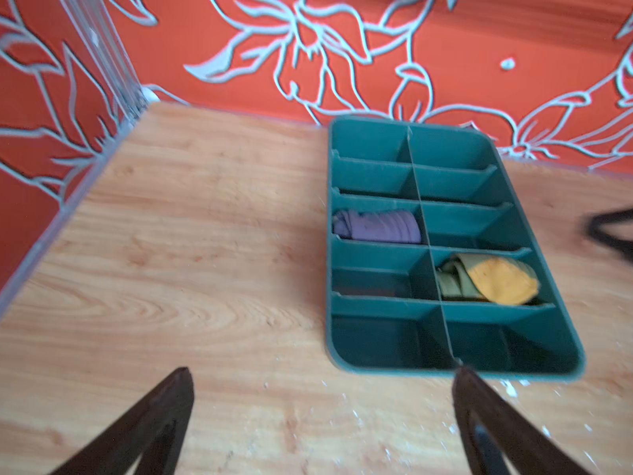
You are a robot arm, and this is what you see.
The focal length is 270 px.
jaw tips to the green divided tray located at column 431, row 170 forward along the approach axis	0.300 metres.
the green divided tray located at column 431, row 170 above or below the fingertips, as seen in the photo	Above.
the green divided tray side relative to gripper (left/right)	Right.
